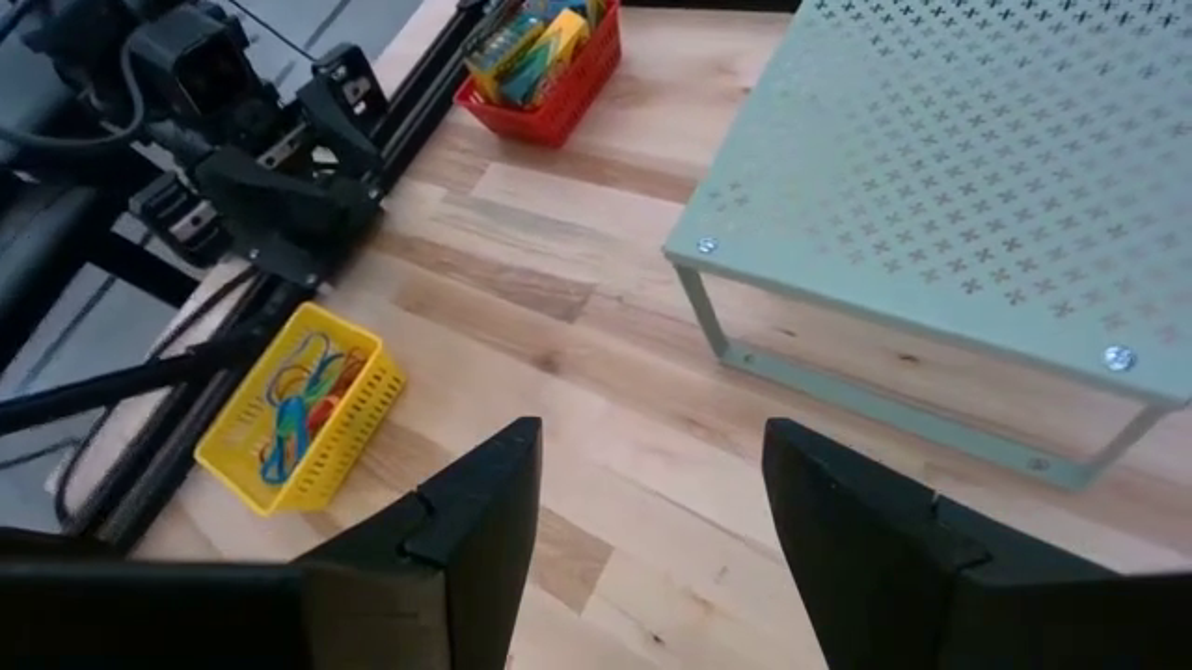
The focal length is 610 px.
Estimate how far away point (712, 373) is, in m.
0.425
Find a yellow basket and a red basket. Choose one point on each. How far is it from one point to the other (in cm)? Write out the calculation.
Yellow basket: pixel (237, 436), depth ≈ 50.2 cm
Red basket: pixel (544, 123), depth ≈ 54.8 cm
Difference across the image ≈ 37.5 cm
Depth difference = 54.8 - 50.2 = 4.6 cm
Total distance = √(difference across the image² + depth difference²) = √(37.5² + 4.6²) = 37.8 cm
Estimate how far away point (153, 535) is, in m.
0.541
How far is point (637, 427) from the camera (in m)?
0.426
